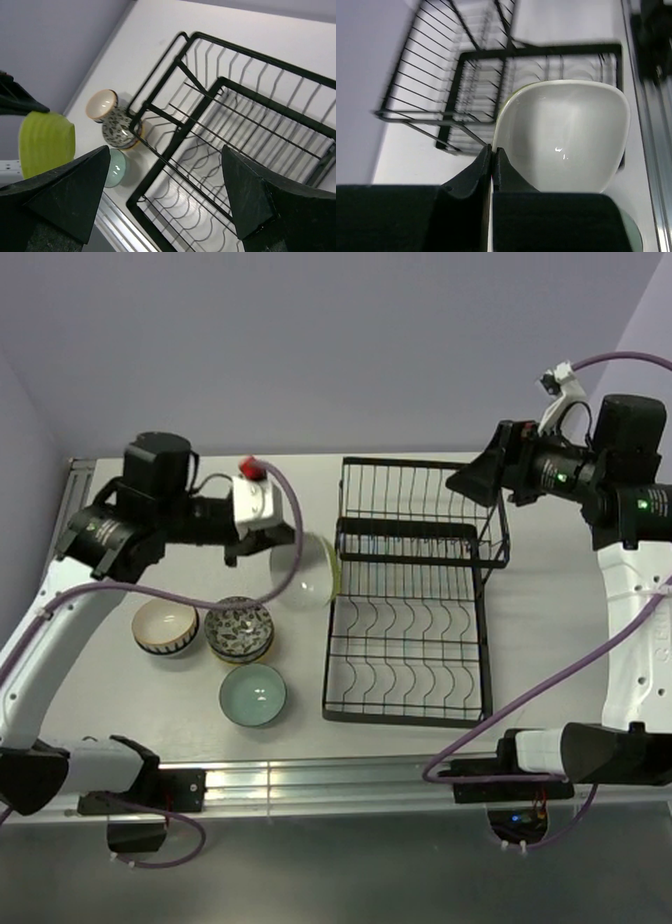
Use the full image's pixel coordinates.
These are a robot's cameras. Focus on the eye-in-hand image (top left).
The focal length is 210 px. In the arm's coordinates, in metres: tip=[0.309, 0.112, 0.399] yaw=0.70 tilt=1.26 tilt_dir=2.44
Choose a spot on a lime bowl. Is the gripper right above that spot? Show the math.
Lime bowl: pixel (46, 141)
Where the gripper would land: (246, 183)
Gap right in the image ≈ -0.201 m
Gap up in the image ≈ 0.038 m
Image right, in the arm's axes = (cos(yaw), sin(yaw)) = (cos(0.70), sin(0.70)) = (0.765, 0.644)
Image up, in the arm's axes = (-sin(yaw), cos(yaw)) = (-0.644, 0.765)
Move = gap right · image right + gap up · image up = -0.201 · (0.765, 0.644) + 0.038 · (-0.644, 0.765) = (-0.178, -0.100) m
Goal = tip + move = (0.309, 0.112) + (-0.178, -0.100) = (0.131, 0.012) m
Length of the move = √((-0.178)² + (-0.100)²) = 0.204 m
Lined up (within 0.02 m)? 0.204 ≥ 0.02, so no
